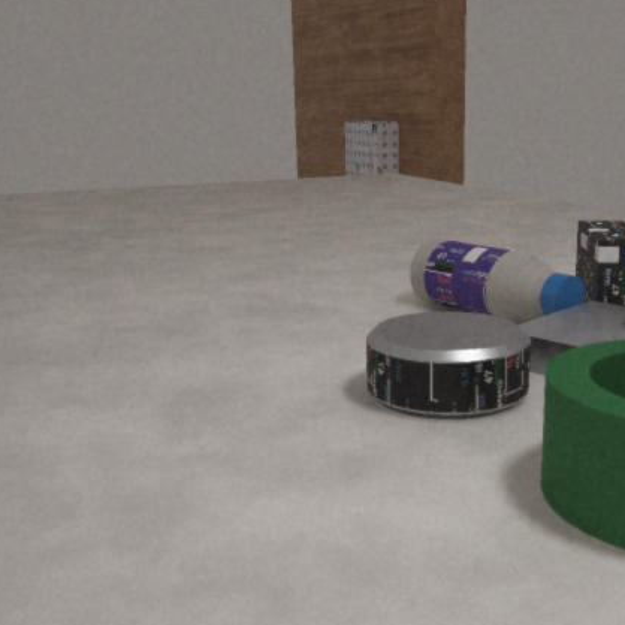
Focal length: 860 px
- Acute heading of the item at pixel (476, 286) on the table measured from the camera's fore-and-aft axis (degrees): 36
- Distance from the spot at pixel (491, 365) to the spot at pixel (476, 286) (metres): 0.180
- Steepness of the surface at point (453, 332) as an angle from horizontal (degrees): 0
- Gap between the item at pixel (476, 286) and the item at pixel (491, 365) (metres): 0.084
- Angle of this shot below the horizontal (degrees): 14
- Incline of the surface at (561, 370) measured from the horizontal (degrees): 0
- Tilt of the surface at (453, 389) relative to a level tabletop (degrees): 90
